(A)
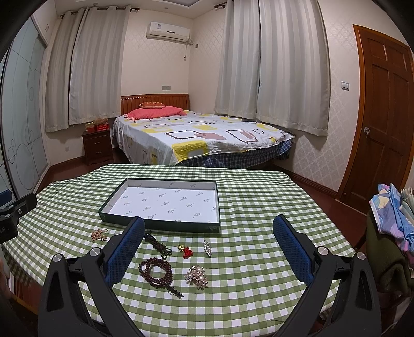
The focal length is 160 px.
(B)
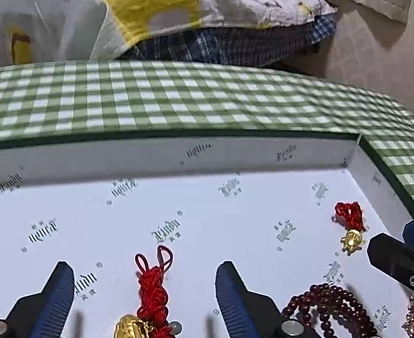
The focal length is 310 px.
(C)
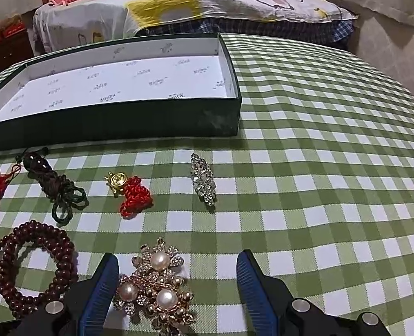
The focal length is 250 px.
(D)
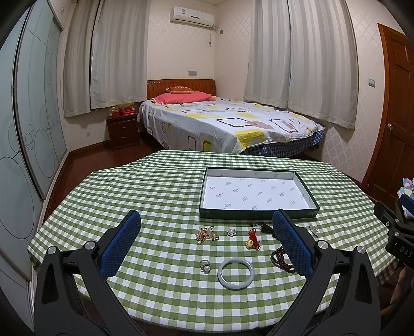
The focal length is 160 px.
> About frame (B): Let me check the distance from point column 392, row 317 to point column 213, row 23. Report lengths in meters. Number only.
0.57
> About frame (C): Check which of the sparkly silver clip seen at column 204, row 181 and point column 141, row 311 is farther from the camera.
sparkly silver clip seen at column 204, row 181
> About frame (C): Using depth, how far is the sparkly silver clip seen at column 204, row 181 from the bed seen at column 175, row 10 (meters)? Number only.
0.62
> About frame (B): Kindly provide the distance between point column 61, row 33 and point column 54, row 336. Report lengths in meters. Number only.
0.46
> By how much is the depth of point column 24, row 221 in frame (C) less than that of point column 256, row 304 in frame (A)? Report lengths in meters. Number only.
0.06
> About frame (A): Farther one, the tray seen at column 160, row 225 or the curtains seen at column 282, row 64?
curtains
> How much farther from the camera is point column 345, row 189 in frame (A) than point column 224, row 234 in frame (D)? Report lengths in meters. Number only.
0.90
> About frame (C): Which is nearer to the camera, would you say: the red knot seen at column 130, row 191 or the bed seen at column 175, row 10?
red knot
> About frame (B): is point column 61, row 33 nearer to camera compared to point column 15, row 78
no
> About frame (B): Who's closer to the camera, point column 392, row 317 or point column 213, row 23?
point column 392, row 317
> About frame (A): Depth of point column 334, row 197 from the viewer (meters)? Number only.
1.36
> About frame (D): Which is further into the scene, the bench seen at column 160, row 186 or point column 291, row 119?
point column 291, row 119
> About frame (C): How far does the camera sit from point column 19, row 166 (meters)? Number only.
0.18
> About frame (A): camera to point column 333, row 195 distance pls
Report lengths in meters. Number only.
1.36
